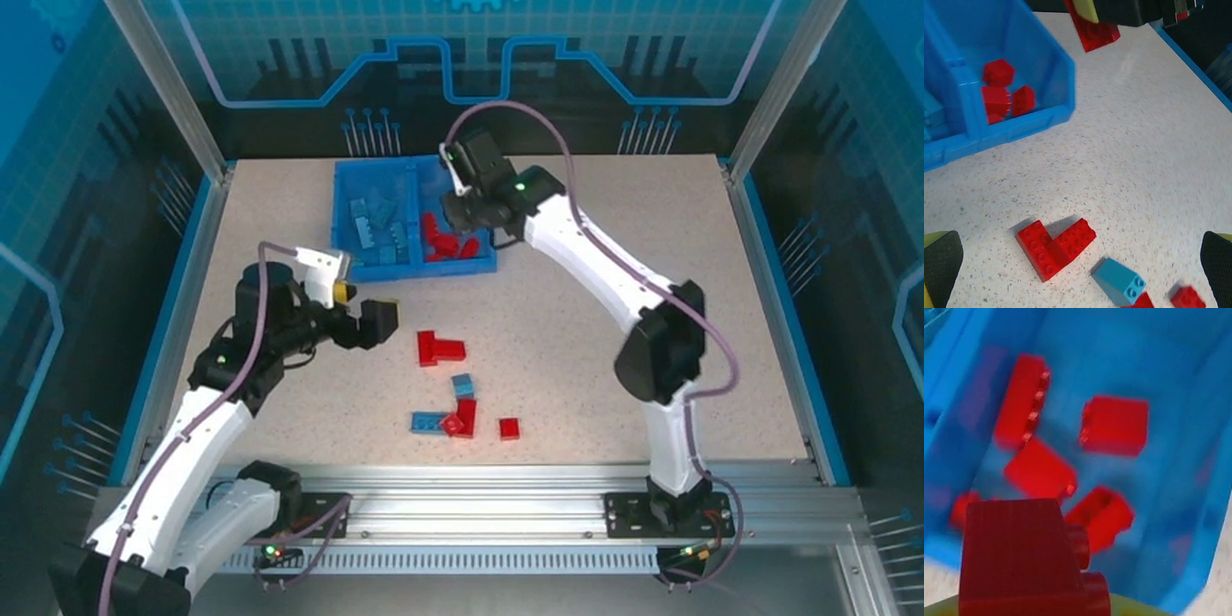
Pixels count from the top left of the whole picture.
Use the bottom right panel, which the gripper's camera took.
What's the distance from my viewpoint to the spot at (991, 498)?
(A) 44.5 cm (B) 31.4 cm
B
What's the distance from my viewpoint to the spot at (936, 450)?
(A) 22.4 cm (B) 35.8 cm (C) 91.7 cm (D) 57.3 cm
A
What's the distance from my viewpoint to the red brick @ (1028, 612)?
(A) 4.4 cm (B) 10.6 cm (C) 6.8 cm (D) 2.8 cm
C
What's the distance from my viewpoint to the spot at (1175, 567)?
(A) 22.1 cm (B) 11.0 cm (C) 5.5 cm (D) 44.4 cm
A
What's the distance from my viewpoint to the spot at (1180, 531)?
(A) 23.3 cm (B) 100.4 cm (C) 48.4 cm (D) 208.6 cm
A
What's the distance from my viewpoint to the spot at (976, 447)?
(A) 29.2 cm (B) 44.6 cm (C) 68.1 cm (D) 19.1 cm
A
